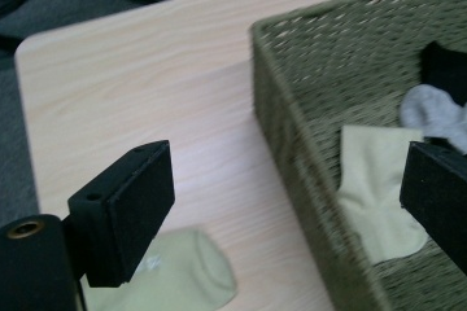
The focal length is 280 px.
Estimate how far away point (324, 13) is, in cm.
22.1
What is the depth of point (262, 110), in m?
0.27
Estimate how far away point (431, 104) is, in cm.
29.3
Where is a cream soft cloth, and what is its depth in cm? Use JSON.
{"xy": [374, 145], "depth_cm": 28.3}
